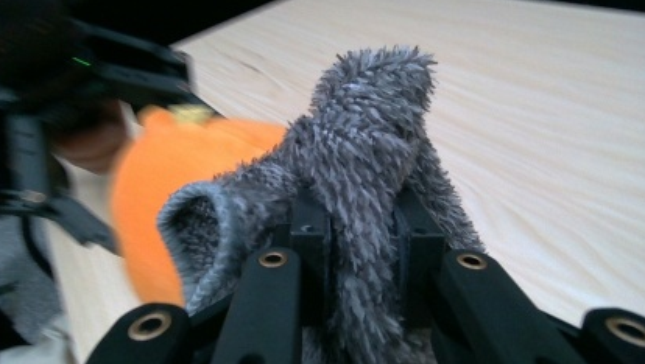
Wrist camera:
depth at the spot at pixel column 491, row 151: 10.4 inches
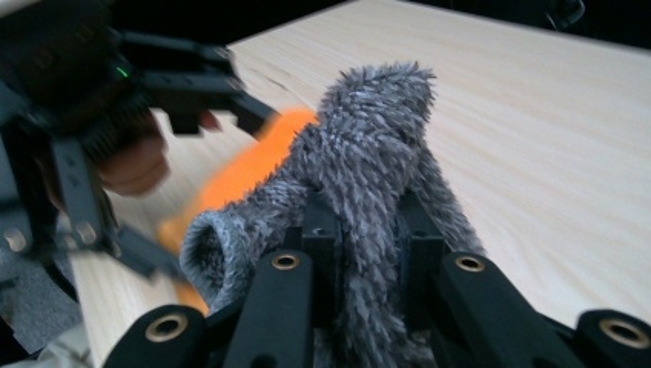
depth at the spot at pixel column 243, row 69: 18.6 inches
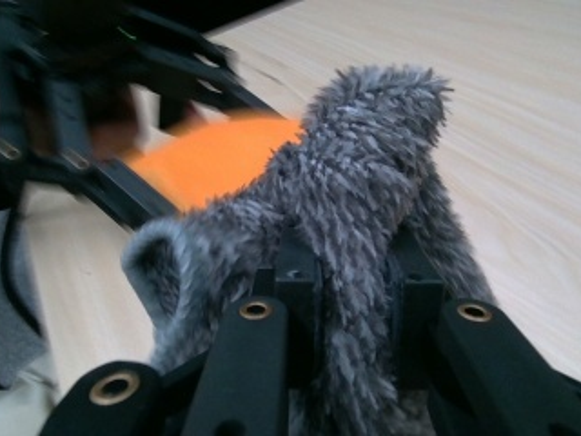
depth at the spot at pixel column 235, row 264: 3.4 inches
